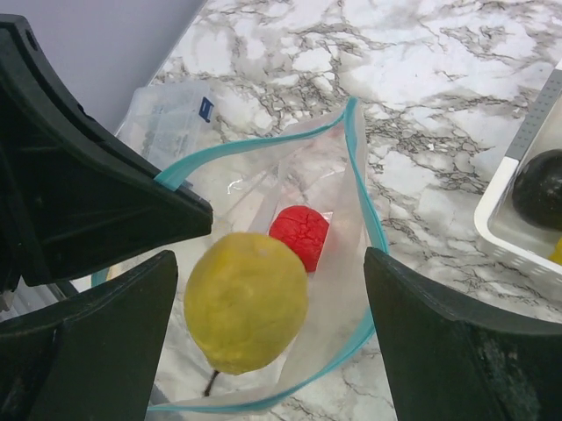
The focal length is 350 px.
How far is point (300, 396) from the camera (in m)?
0.342
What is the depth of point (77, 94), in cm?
55.2
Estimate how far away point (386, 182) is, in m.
0.372
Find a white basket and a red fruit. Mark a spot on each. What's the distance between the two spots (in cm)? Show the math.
White basket: at (528, 241), depth ≈ 30.6 cm
Red fruit: at (299, 225), depth ≈ 33.3 cm
Offset across the image ≈ 20.4 cm
Depth offset = 33.3 - 30.6 = 2.7 cm
Distance = √(offset across the image² + depth offset²) = √(20.4² + 2.7²) = 20.6 cm
